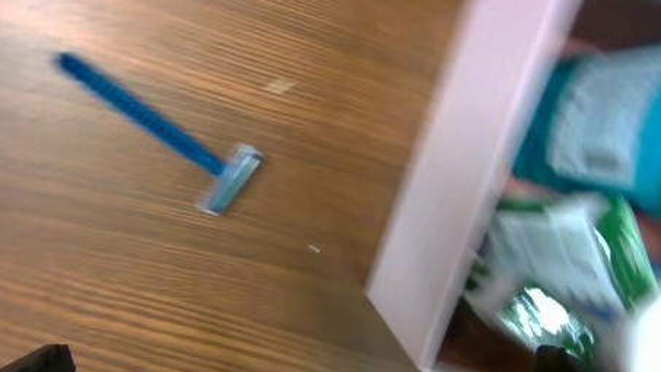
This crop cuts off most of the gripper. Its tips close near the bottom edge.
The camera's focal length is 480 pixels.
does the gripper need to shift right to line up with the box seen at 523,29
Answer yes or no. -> yes
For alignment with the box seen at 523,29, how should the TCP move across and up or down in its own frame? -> 3.8in right, 1.9in up.
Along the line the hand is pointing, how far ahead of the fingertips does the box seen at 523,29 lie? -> 5.8in forward.
